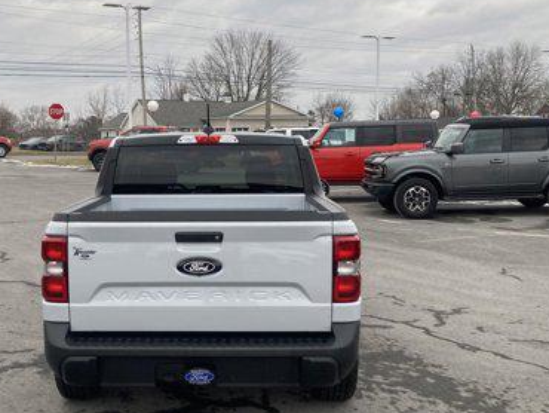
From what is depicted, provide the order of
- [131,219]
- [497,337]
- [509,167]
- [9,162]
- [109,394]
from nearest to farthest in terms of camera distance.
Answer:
[131,219], [109,394], [497,337], [509,167], [9,162]

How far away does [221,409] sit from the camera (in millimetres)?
4263

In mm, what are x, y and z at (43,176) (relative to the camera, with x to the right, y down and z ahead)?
(-8815, -1173, 25775)

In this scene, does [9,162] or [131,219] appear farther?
[9,162]

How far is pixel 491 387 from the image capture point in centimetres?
483

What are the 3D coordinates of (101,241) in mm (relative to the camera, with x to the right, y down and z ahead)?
(-897, 180, 3512)

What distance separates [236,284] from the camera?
141 inches

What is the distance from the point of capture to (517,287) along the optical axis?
8.07 m

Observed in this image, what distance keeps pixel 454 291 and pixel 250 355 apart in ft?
15.6

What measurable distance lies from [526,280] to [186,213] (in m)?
6.05

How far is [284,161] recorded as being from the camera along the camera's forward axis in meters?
5.10

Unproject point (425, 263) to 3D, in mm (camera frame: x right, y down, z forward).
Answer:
(2003, 771, 9406)

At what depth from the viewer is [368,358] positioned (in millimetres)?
5336

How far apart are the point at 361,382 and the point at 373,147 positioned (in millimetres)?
13556

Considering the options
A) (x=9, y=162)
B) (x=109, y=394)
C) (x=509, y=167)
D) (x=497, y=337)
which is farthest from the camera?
(x=9, y=162)

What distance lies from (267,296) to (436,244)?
7.86 metres

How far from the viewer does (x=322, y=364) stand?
11.7ft

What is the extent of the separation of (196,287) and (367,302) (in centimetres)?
382

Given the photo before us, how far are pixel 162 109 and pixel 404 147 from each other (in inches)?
2433

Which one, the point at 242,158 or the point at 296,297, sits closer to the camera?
the point at 296,297

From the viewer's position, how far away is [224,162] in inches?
197

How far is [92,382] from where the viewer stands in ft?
11.6
